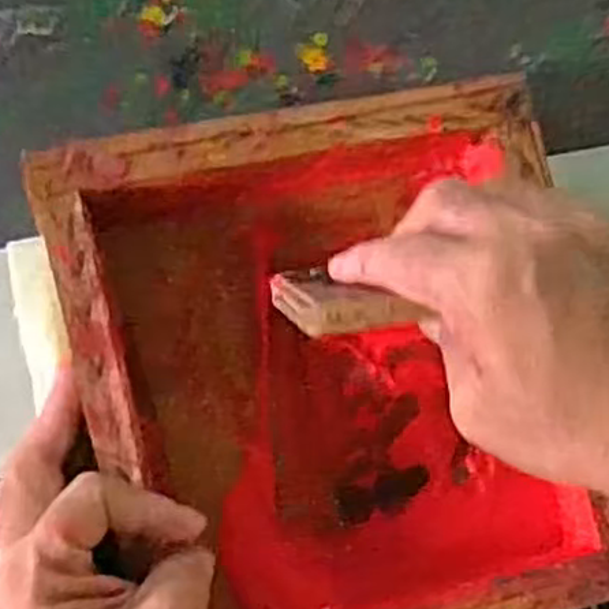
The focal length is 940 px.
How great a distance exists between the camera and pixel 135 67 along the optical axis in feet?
1.561

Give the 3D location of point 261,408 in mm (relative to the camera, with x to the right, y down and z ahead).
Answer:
(-20, 51, 450)

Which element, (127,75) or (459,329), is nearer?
(459,329)

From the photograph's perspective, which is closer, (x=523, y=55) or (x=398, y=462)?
(x=398, y=462)

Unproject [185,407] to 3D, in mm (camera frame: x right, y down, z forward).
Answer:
(-56, 49, 444)

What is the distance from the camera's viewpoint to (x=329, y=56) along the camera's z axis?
0.490 m

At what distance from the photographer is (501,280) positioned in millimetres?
315

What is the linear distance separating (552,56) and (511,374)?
254mm

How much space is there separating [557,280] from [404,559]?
0.185 meters

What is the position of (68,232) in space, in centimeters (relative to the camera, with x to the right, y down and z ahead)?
(-10.1, -3.0, 41.4)

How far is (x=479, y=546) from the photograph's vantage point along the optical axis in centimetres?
43.9

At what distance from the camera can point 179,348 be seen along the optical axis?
44.4 centimetres

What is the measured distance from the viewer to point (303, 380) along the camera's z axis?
0.456 meters

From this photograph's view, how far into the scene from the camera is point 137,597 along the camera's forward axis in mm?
354

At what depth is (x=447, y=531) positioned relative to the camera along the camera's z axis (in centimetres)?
44.3

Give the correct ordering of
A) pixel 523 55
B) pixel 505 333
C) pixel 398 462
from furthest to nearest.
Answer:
pixel 523 55, pixel 398 462, pixel 505 333

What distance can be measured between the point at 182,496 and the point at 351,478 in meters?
0.082

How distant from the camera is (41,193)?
413 mm

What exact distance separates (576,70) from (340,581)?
0.295m

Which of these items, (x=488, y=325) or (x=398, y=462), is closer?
(x=488, y=325)

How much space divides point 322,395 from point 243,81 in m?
0.162

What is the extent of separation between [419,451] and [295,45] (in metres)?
0.212

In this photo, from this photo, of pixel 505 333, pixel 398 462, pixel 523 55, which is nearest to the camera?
pixel 505 333
